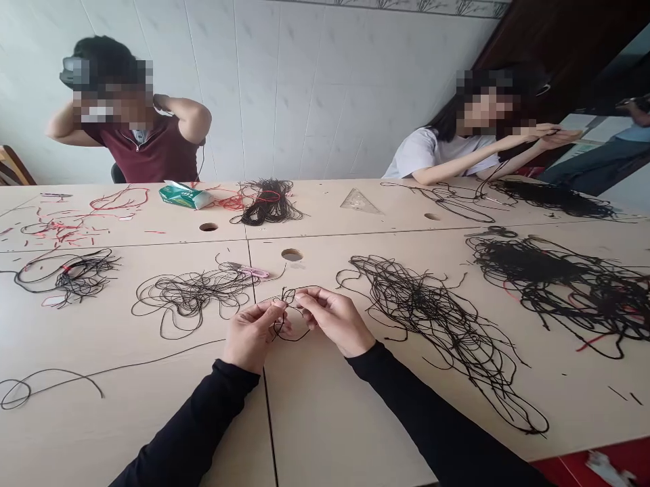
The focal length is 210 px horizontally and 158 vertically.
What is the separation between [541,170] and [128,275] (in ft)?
14.69

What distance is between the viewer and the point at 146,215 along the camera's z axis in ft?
1.78

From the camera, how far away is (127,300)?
31.3 centimetres

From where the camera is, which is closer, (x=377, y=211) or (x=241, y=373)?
(x=241, y=373)

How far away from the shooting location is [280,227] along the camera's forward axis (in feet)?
1.96

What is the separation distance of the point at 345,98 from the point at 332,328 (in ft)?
6.29

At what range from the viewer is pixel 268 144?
1.66m

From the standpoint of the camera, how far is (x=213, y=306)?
1.131 feet

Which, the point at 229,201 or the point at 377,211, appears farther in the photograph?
the point at 377,211

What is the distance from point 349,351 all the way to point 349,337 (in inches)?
0.94

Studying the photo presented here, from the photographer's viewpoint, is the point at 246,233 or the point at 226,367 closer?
the point at 226,367

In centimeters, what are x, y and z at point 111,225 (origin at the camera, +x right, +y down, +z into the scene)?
(-60.0, -7.0, 47.8)

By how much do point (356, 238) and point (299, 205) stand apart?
25.3 centimetres

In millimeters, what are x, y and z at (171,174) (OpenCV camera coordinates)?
(-677, -412, 820)

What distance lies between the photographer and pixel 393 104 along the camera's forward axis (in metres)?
1.67

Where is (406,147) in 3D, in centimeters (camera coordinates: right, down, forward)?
(34.9, -57.6, 109.2)

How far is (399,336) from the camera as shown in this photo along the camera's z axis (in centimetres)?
38.2

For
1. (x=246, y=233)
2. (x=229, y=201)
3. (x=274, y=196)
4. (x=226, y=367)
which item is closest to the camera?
(x=226, y=367)

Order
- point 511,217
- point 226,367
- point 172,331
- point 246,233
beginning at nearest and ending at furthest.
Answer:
1. point 226,367
2. point 172,331
3. point 246,233
4. point 511,217

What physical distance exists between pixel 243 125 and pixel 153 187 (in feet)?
3.79

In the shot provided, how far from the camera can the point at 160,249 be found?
17.28 inches

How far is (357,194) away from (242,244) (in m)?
0.56

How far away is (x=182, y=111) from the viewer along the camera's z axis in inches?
24.20
